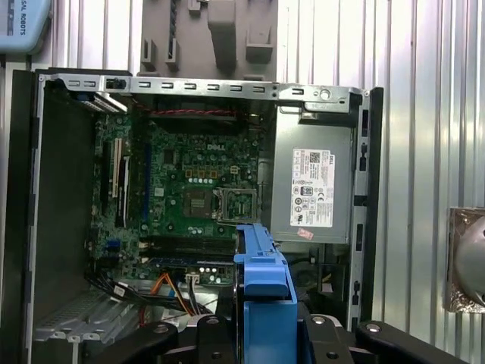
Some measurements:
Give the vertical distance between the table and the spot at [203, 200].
0.9 in.
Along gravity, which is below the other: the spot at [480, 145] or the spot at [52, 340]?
The spot at [480, 145].
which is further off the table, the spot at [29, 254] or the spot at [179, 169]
The spot at [29, 254].
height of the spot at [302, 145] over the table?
6.4 in.
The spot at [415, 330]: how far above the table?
0.0 in.
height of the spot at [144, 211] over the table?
1.0 in.
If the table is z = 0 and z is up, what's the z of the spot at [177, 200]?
0.8 in.
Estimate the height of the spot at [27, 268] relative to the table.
6.8 in.
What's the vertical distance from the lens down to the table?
18.3 in.
